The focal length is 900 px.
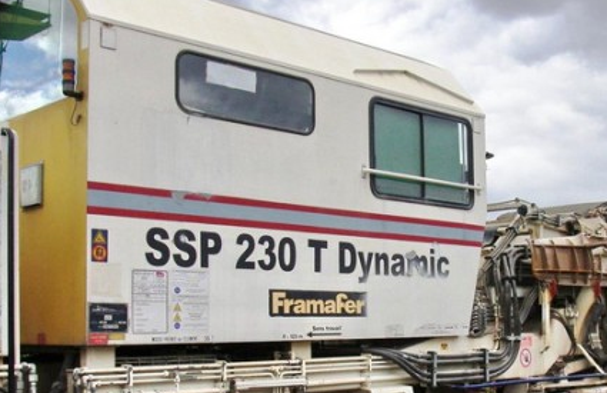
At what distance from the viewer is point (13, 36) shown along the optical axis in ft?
22.6

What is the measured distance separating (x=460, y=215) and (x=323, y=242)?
1768 mm

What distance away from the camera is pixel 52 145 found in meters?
6.22

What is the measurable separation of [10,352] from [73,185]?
1224 millimetres

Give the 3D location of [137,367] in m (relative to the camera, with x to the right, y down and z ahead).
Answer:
(-1.07, 1.11, 5.82)

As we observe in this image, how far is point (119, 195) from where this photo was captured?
5956 mm

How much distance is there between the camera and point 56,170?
6144 millimetres

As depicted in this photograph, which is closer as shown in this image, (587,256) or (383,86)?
(383,86)

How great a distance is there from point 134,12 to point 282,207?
1759 mm

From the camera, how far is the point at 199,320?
6.29m

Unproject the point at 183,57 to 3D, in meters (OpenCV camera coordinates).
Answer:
(-0.84, -0.96, 6.41)

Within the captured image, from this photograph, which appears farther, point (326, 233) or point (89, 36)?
point (326, 233)

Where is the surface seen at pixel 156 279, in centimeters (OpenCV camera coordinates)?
(-99, 56, 608)

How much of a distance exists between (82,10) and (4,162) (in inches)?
48.9

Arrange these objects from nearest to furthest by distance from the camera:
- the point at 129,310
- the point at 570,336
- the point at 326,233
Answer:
the point at 129,310 → the point at 326,233 → the point at 570,336

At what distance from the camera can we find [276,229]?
680 centimetres

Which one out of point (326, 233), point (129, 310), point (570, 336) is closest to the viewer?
point (129, 310)

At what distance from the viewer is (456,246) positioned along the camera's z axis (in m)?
8.21

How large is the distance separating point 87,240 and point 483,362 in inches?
162

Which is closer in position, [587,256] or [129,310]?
[129,310]

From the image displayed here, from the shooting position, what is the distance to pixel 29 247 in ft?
20.7

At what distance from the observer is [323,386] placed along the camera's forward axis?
6.87 meters

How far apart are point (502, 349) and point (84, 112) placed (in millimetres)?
4749
